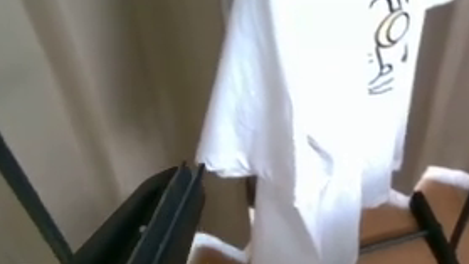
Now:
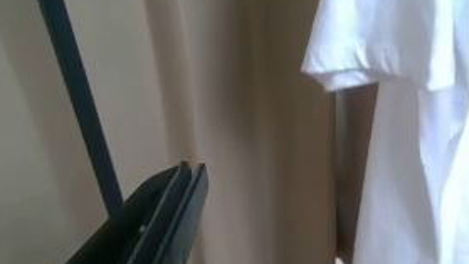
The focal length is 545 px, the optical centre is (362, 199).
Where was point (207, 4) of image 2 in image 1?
[97, 34]
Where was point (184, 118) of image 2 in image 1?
[89, 128]
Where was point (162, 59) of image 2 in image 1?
[59, 83]
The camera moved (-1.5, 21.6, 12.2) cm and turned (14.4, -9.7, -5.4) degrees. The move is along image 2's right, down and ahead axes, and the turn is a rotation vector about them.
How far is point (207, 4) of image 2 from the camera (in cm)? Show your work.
Same point in image 1: (97, 34)
Lens distortion: small
Without the rotation = (97, 34) rotated by (-14.4, 9.7, 5.4) degrees = (221, 164)
Disparity in y = 164 - 4 = 160 px
Pixels from centre = 164 - 199 = -35 px
Depth = (focal length * move down - pixels from centre * move ahead) / disparity = (545 * 21.6 - (-35) * 12.2) / 160 = (11772 - (-427)) / 160 = 12199 / 160 = 76.2 cm
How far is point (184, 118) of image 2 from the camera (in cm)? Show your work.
Same point in image 1: (89, 128)
Lens distortion: small
Without the rotation = (89, 128) rotated by (-14.4, 9.7, 5.4) degrees = (199, 246)
Disparity in y = 246 - 118 = 128 px
Pixels from centre = 246 - 199 = 47 px
Depth = (focal length * move down - pixels from centre * move ahead) / disparity = (545 * 21.6 - 47 * 12.2) / 128 = (11772 - 573.4) / 128 = 11198.6 / 128 = 87.5 cm
